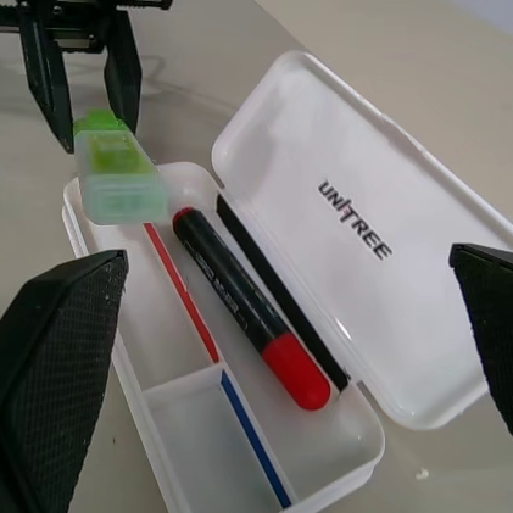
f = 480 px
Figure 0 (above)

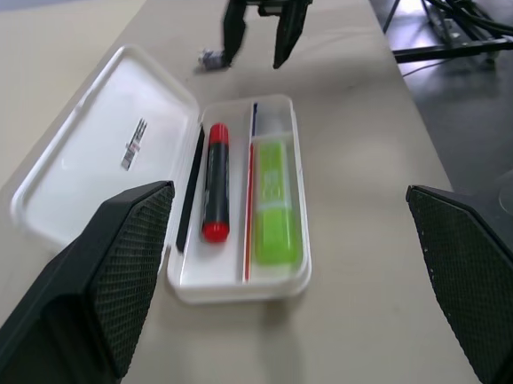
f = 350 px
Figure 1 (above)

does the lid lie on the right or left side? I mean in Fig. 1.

left

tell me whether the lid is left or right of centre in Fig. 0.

right

